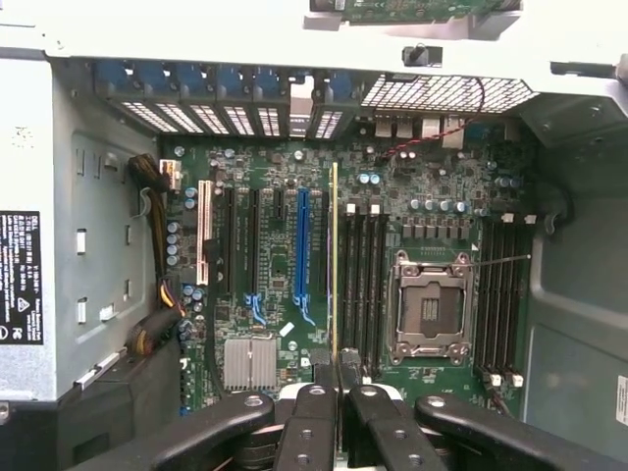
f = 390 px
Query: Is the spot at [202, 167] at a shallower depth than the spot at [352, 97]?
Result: no
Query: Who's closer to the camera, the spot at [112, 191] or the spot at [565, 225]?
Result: the spot at [112, 191]
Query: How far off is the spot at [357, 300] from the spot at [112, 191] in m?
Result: 0.208 meters
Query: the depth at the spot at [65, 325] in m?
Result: 0.194 meters
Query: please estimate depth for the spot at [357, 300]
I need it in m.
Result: 0.337 meters
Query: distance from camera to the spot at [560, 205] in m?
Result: 0.313 meters
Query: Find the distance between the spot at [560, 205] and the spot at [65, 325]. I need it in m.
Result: 0.356 meters
